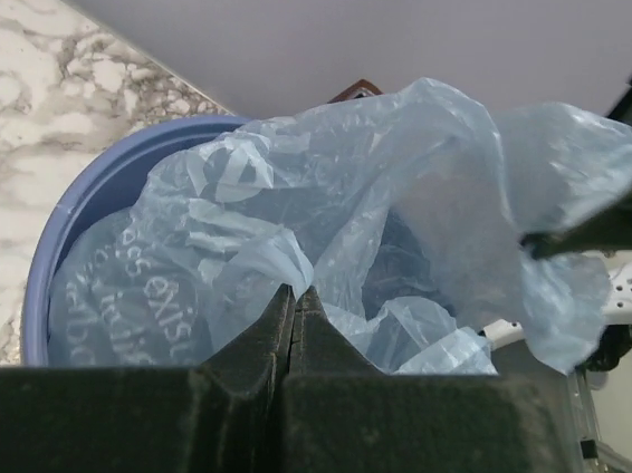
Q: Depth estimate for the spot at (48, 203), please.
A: 443 mm
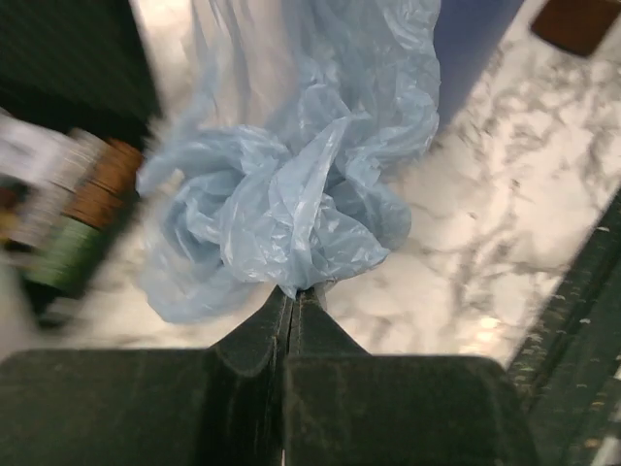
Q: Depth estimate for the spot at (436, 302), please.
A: 385 mm
